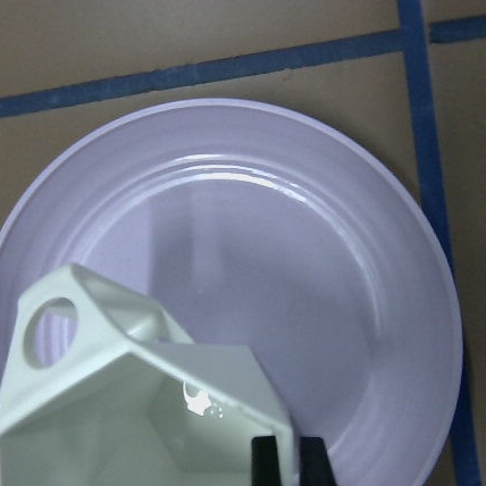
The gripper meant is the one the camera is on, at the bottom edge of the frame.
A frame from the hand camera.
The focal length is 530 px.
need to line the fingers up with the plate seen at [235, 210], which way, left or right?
That's left.
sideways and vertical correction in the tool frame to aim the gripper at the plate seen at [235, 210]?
You'd move 20 millimeters left and 78 millimeters up.
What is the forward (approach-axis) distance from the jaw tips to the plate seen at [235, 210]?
Around 76 millimeters forward.
